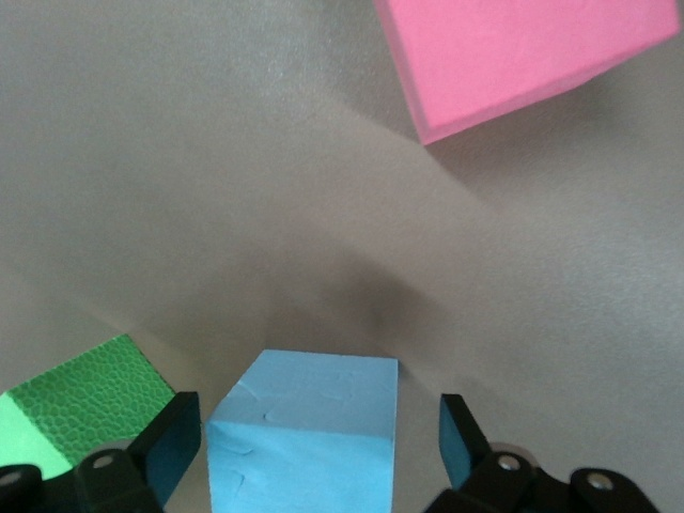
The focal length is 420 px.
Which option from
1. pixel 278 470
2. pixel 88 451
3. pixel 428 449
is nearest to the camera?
pixel 278 470

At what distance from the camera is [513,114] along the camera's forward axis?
0.513ft

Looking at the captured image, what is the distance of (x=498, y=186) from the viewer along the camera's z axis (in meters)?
0.162

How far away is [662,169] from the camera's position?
15.2cm

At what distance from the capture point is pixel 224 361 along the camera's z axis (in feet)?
0.643

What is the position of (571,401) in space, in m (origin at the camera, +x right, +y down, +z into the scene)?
(0.095, 0.059, 0.174)

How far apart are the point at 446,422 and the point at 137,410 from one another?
13.1 centimetres

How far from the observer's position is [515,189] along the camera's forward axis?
161 mm

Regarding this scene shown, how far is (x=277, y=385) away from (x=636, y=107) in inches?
6.60

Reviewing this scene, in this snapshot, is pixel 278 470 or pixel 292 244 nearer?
pixel 278 470

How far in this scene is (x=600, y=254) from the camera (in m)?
0.161

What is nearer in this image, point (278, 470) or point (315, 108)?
point (278, 470)

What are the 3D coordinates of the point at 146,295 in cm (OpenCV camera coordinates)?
(-9.4, 1.6, 19.6)

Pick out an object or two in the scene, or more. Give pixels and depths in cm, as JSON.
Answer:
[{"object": "green cube", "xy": [76, 390], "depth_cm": 16.4}]

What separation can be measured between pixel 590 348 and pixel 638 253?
0.138 feet

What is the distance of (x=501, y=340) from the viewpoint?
173mm

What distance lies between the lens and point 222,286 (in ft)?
0.619

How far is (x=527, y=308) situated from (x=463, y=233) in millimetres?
41
